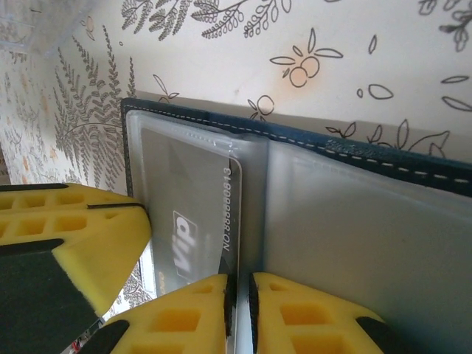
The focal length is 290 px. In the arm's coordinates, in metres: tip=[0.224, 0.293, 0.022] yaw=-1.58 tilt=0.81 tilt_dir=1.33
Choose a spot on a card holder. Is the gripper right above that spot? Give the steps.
Card holder: pixel (348, 224)
Where the gripper would land: (241, 286)
Offset right in the image ≈ 0.032 m
Offset up in the image ≈ 0.030 m
Image right, in the arm's axes = (cos(yaw), sin(yaw)) = (cos(-1.58), sin(-1.58)) = (-0.009, -1.000)
Image up, in the arm's axes = (-sin(yaw), cos(yaw)) = (1.000, -0.009)
Move = offset right · image right + offset up · image up = 0.032 · (-0.009, -1.000) + 0.030 · (1.000, -0.009) = (0.030, -0.032) m
New position = tip + move = (0.224, 0.293) + (0.030, -0.032) = (0.254, 0.261) m
Length of the move = √(0.030² + (-0.032)²) = 0.044 m
Lined up (within 0.02 m)? 0.044 ≥ 0.02, so no
